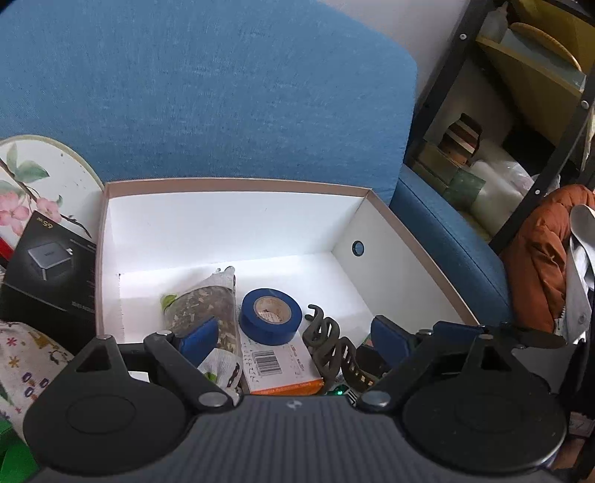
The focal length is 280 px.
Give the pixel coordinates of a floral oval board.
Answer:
(40,174)

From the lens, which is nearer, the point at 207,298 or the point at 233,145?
the point at 207,298

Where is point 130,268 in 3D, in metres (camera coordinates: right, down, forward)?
(-0.168, 0.017, 0.248)

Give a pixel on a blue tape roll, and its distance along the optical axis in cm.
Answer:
[270, 311], 23.7 cm

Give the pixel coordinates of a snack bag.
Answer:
(202,310)

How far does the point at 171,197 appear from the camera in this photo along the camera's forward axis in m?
0.219

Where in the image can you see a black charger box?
[51,266]

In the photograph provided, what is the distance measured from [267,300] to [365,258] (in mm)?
158

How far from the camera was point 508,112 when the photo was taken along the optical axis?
57.2cm

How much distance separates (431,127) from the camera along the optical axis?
477mm

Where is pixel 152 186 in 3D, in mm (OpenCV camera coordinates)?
(-117, -53, 202)

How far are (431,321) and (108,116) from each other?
370 mm

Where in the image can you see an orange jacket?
(539, 253)

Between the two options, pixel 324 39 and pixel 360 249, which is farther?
pixel 360 249

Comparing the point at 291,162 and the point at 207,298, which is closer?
the point at 207,298

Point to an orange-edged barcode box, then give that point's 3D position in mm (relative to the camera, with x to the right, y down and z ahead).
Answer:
(277, 365), at (-13, 93, 209)

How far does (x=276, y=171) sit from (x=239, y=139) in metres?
0.058

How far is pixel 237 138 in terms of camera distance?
0.824ft

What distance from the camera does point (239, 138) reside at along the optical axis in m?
0.252

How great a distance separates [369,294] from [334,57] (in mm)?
291

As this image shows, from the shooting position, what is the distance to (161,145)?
0.708 feet

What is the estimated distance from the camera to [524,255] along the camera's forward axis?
0.263 meters

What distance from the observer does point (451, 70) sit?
37.0 cm
